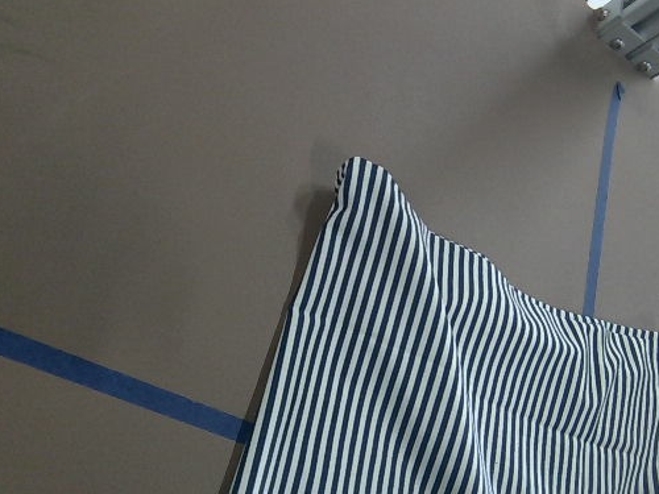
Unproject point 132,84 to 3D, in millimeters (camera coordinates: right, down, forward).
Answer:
(-95, -78, 301)

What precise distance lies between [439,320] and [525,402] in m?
0.083

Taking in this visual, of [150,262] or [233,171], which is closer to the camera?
[150,262]

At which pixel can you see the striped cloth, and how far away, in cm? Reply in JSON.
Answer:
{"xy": [483, 447], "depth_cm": 32.4}

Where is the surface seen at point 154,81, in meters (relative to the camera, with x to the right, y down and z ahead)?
(-0.085, -0.081, 0.307)

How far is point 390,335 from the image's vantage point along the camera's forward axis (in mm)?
312

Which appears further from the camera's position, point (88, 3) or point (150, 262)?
point (88, 3)

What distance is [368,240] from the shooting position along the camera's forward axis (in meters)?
0.322

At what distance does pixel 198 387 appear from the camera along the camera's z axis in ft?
0.893

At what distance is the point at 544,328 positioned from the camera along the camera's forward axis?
0.368 meters

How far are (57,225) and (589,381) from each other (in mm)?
307

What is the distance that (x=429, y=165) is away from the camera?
0.371 meters

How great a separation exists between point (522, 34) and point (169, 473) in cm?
37.5

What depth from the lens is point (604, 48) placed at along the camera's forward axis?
1.592 feet

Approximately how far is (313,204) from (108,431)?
0.487 feet

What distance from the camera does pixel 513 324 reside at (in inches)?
13.83

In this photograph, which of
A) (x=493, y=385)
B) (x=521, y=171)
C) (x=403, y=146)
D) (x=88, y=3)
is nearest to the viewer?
(x=88, y=3)

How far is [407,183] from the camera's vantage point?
0.360 metres
